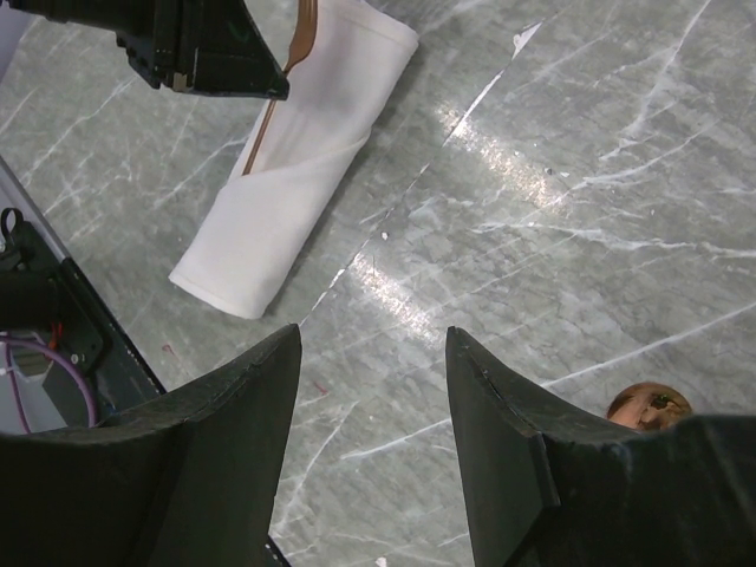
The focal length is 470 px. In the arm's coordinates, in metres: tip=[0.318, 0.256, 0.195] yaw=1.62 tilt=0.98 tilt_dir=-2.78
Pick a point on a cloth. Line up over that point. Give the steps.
Cloth: pixel (234, 266)
Going straight down, the gripper lands at: (491, 318)
Error right in the image ≈ -0.195 m
Error up in the image ≈ 0.039 m
Image right, in the arm's axes = (cos(yaw), sin(yaw)) = (cos(1.62), sin(1.62)) = (-0.049, 0.999)
Image up, in the arm's axes = (-sin(yaw), cos(yaw)) = (-0.999, -0.049)
Move = error right × image right + error up × image up = -0.195 × (-0.049, 0.999) + 0.039 × (-0.999, -0.049) = (-0.029, -0.197) m
Goal = tip + move = (0.318, 0.256) + (-0.029, -0.197) = (0.289, 0.059) m
Distance to move = √((-0.029)² + (-0.197)²) = 0.199 m
Lined up before the move (within 0.02 m)? 0.199 ≥ 0.02, so no
